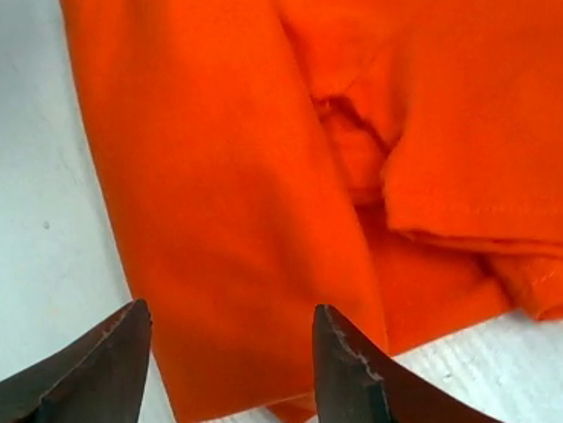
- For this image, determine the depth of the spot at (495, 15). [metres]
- 0.267m
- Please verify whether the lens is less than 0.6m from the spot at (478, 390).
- Yep
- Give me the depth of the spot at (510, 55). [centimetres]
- 26.1cm
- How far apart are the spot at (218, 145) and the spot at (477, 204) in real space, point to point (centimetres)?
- 10.3cm
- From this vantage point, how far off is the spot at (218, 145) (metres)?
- 0.227m
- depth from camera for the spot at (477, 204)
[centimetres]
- 23.7cm
